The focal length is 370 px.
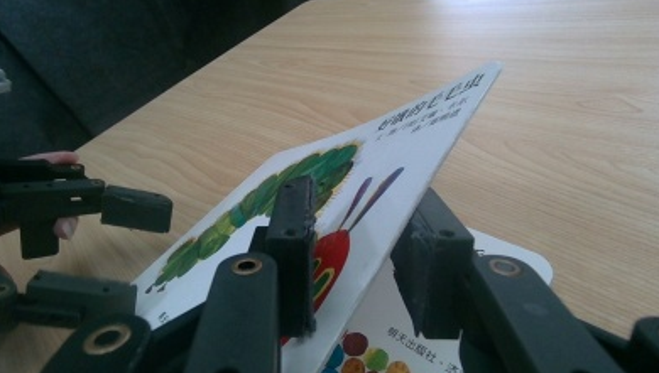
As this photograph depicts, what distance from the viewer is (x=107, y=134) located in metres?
0.43

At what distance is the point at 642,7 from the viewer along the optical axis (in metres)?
0.29

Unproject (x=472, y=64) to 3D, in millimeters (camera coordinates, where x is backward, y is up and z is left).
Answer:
(-302, 100, -117)

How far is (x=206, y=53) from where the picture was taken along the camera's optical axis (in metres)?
1.17

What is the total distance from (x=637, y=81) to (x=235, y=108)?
0.32 metres

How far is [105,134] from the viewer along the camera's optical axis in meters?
0.43

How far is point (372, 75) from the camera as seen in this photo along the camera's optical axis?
338 mm

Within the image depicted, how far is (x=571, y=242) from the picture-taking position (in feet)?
0.54

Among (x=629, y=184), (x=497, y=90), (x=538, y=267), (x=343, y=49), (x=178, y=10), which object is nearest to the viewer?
(x=538, y=267)

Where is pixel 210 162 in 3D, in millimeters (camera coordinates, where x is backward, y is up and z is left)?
(-308, 20, 101)

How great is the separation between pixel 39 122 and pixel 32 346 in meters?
0.93

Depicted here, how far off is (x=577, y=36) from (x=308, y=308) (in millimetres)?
324

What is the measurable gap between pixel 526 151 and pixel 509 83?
0.254 ft

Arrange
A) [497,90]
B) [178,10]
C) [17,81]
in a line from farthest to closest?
[178,10] > [17,81] > [497,90]

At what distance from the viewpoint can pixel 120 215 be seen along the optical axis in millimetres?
219

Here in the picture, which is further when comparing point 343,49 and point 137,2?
point 137,2

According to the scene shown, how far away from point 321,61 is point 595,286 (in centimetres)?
32.6

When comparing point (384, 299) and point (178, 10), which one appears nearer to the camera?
point (384, 299)

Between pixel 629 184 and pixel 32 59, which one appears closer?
pixel 629 184

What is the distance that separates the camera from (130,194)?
0.714 ft

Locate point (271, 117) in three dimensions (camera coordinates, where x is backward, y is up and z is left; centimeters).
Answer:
(-33.7, 6.4, 5.4)

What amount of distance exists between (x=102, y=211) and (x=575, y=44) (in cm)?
35.0

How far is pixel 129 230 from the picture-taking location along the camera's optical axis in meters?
0.27
